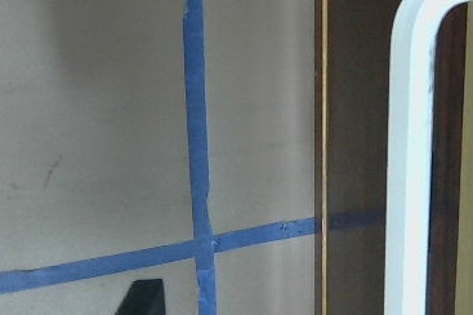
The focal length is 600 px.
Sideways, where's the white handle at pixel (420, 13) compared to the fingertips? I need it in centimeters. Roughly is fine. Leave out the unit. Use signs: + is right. 2
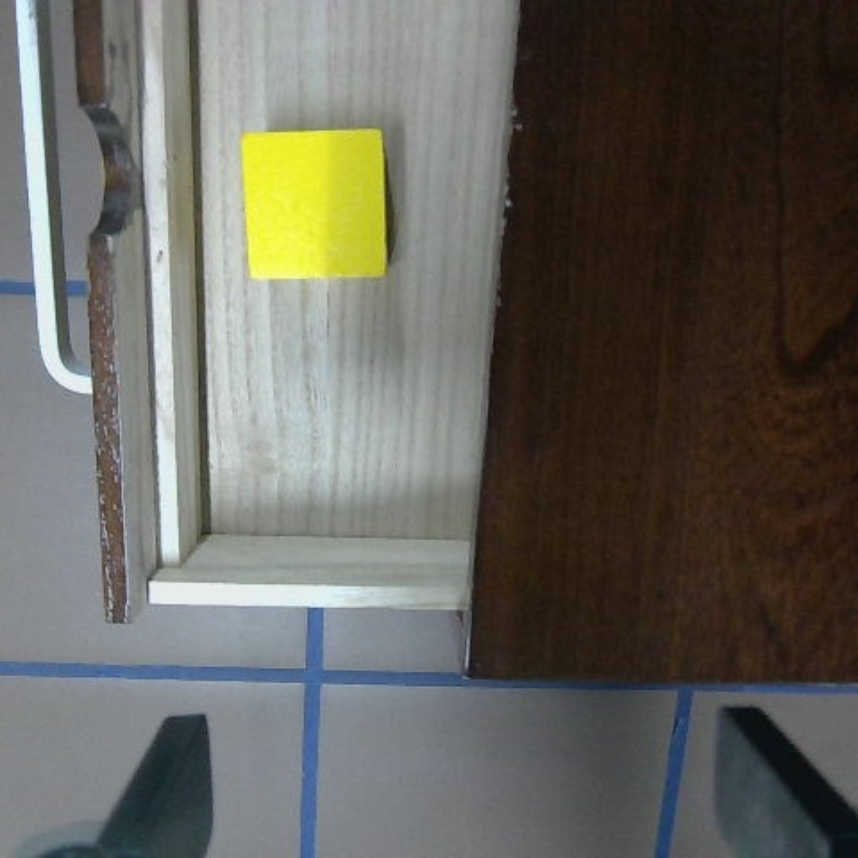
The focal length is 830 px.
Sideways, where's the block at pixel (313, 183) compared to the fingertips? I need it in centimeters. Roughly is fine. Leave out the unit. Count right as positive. -4
